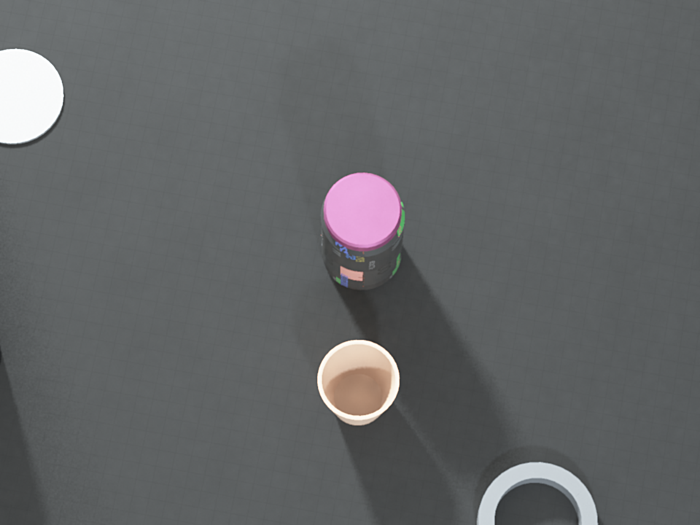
1. What's the distance to the surface at (x=375, y=136) from the camera position (feet)?
7 feet
2. depth from camera for the cup seen at (x=358, y=381)
Report lengths in feet.
6 feet
3. Distance of the surface at (x=283, y=88) from the lens (feet)?
7 feet
4. Quick one: depth of the jar seen at (x=362, y=231) (feet)?
6 feet
5. Give me the depth of the surface at (x=36, y=131). Report lengths in feet.
7 feet
